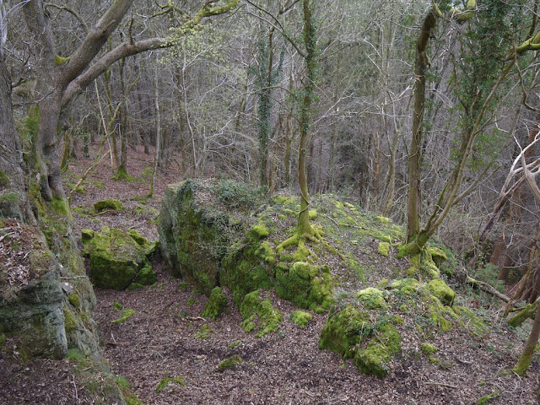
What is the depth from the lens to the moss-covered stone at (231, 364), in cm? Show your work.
Edges: (217, 369), (240, 358)
Real size across the view: about 41.3 cm
Size in pixels = sqrt((240 - 217)^2 + (369 - 358)^2) = 25 px
Focal length: about 360 px
Distance from the camera = focal length * real size / size in pixels = 360 * 41.3 / 25 = 594.7 cm
